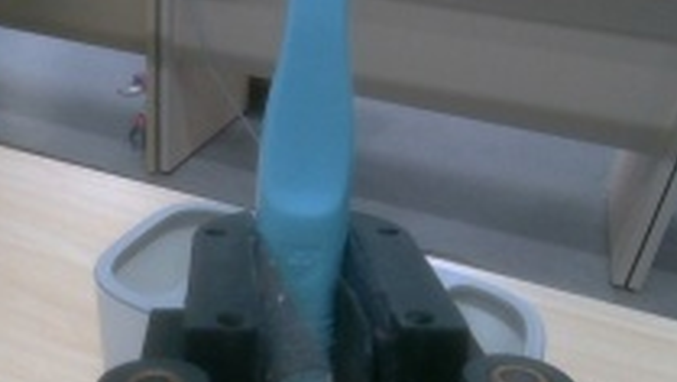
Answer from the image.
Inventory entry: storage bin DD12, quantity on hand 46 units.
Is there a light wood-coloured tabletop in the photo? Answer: Yes, there is a light wood-coloured tabletop.
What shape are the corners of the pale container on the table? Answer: The corners of the container are rounded.
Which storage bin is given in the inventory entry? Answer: Storage bin DD12
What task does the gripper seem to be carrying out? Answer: It seems to be holding an object above a container on a table, perhaps to put it in or take it out.
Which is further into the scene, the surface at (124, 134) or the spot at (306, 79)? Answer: the surface at (124, 134)
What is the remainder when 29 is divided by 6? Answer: The remainder is 5, because 6 times 4 is 24.
